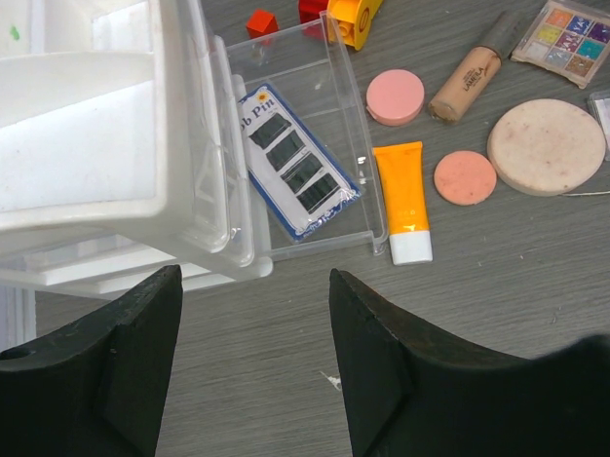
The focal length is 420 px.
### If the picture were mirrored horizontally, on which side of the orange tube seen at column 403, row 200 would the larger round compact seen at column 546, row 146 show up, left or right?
Left.

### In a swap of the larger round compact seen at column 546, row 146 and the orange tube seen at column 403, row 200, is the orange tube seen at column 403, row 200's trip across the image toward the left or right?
Right.

